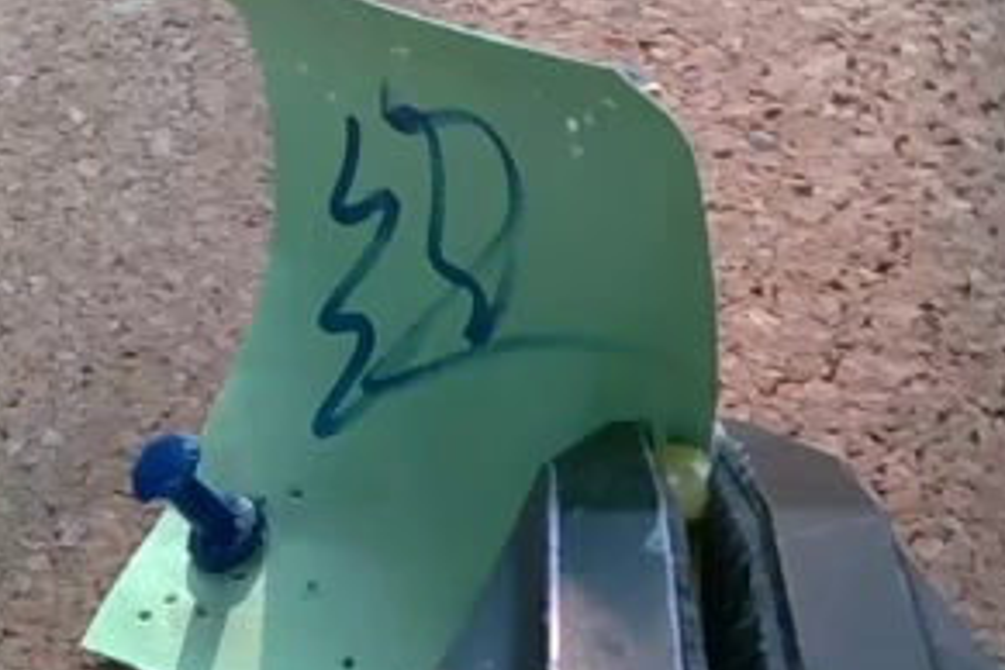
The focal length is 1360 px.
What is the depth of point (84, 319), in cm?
14.0
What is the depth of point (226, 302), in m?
0.136
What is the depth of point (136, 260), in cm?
14.2
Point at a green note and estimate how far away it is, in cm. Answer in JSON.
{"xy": [426, 374], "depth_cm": 11.4}
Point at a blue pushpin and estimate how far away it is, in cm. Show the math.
Pixel: (205, 505)
Edge pixels: (145, 444), (249, 559)
Size in pixels = √((249 − 145)² + (559 − 444)²) = 155 px
Physical size ≈ 1.4 cm
Depth = focal length × physical size ÷ size in pixels = 1360 × 1.4 ÷ 155 = 12.3 cm
